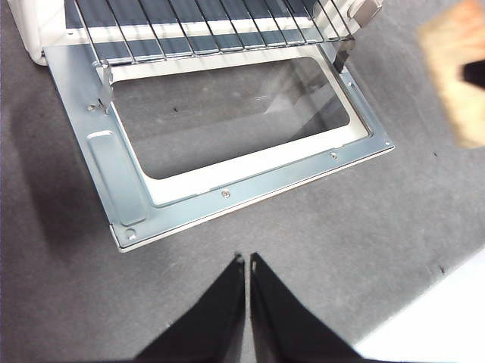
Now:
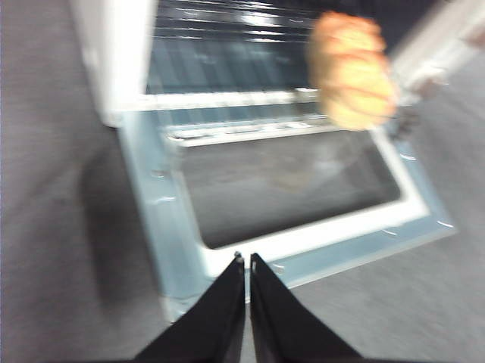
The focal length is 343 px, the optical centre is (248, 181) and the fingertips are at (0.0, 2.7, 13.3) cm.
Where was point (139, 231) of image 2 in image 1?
[81, 171]
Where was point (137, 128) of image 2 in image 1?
[68, 62]
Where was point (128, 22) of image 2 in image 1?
out of view
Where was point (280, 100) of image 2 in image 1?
[219, 30]
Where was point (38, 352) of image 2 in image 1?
out of view
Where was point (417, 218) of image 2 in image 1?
[359, 139]
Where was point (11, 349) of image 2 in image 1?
out of view
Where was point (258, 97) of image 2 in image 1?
[197, 27]
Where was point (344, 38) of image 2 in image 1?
out of view
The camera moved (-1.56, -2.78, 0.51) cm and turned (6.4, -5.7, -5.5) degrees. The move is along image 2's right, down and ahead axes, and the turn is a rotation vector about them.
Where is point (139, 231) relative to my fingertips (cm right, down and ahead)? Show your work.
In image 1: (81, 171)
Lens distortion: small
Without the rotation = (81, 171) rotated by (-6.4, 5.7, 5.5) degrees = (121, 195)
Shift in y = 195 - 231 = -36 px
Pixels from centre = 195 - 181 = 14 px
Depth = (focal length * move down - pixels from centre * move ahead) / shift = (343 * (-2.78) - 14 * 0.51) / (-36) = (-953.54 - 7.14) / (-36) = -960.68 / (-36) = 26.7 cm
Right of the camera = (x - centre x) * depth / focal length = (139 - 248) * 26.7 / 343 = -8.5 cm
Down from the camera = (y - centre y) * depth / focal length = (231 - 181) * 26.7 / 343 = 3.9 cm
Offset = (right, down, depth) - fingertips = (-8.5, 3.9, 26.7) - (0.0, 2.7, 13.3) = (-8.5, 1.2, 13.4) cm
Between the fingers? no
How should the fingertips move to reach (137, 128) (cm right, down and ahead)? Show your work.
In image 1: (68, 62)
Lens distortion: small
Without the rotation = (68, 62) rotated by (-6.4, 5.7, 5.5) degrees = (124, 94)
Shift in y = 94 - 128 = -34 px
Pixels from centre = 94 - 181 = -87 px
Depth = (focal length * move down - pixels from centre * move ahead) / shift = (343 * (-2.78) - (-87) * 0.51) / (-34) = (-953.54 - (-44.37)) / (-34) = -909.17 / (-34) = 26.7 cm
Right of the camera = (x - centre x) * depth / focal length = (137 - 248) * 26.7 / 343 = -8.6 cm
Down from the camera = (y - centre y) * depth / focal length = (128 - 181) * 26.7 / 343 = -4.1 cm
Offset = (right, down, depth) - fingertips = (-8.6, -4.1, 26.7) - (0.0, 2.7, 13.3) = (-8.6, -6.8, 13.4) cm
Between the fingers? no
